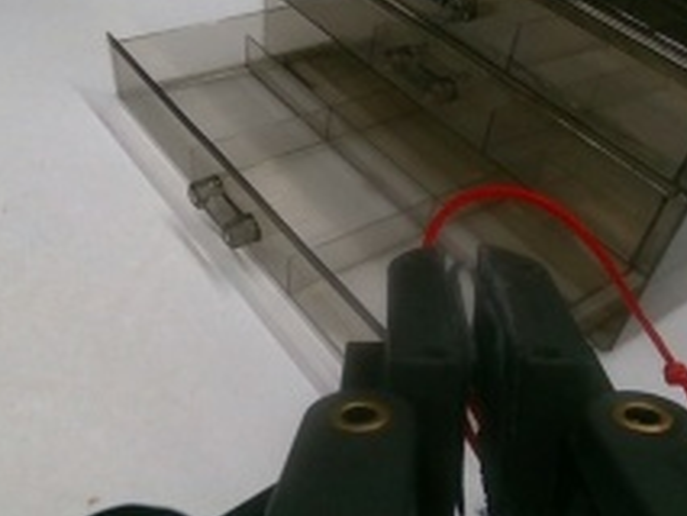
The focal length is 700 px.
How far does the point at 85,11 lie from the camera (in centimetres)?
38.7

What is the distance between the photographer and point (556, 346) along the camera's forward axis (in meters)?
0.079

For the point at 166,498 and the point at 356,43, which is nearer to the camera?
the point at 166,498

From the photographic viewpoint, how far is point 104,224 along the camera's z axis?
268 millimetres

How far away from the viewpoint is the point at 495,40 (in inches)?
9.48

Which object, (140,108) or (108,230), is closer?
(108,230)

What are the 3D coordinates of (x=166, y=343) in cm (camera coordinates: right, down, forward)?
(-5.6, 2.8, 22.9)

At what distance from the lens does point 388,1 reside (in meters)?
0.280

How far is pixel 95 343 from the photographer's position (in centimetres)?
22.7

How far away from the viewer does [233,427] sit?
0.208 meters

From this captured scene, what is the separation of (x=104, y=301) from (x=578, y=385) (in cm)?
19.5

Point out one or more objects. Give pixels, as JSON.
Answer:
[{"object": "red cord", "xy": [575, 227]}]

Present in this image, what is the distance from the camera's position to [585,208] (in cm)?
23.0

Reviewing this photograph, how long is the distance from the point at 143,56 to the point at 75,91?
36 millimetres

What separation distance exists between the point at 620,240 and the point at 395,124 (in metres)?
0.114

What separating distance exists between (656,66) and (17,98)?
0.265 metres

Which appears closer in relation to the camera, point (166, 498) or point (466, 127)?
point (166, 498)

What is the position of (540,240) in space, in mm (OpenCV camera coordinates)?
(74, -7, 256)
